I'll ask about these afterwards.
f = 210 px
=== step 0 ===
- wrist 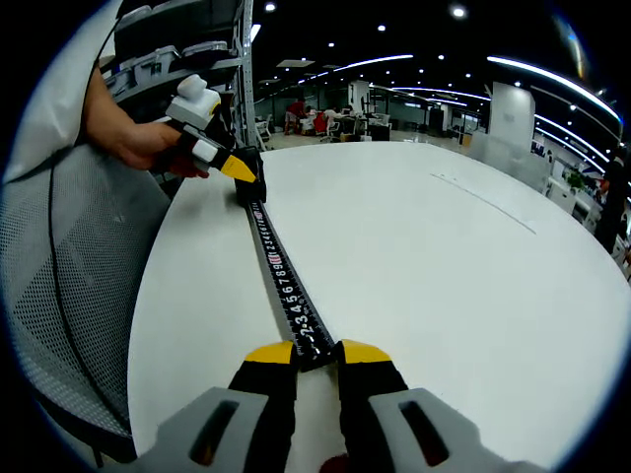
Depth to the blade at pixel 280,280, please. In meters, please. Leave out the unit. 0.164
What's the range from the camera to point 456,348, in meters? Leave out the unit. 0.113
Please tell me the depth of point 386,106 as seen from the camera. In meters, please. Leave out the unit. 5.080
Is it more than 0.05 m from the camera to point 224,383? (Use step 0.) yes
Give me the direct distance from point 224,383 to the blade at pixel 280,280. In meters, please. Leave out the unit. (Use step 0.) 0.092
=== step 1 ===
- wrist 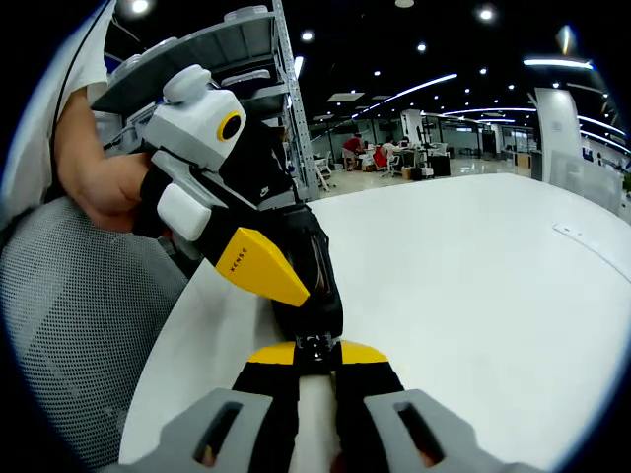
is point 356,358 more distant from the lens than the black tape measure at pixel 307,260 no
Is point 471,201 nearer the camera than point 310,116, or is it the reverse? point 471,201
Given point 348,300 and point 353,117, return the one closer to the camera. point 348,300
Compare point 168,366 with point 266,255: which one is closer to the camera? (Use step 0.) point 168,366
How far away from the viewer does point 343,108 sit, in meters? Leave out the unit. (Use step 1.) 5.502
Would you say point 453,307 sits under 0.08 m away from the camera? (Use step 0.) no
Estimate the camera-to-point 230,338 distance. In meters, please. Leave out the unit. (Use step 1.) 0.152
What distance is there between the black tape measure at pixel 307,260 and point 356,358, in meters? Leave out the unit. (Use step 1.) 0.061
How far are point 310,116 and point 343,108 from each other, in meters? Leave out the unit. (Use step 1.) 1.081
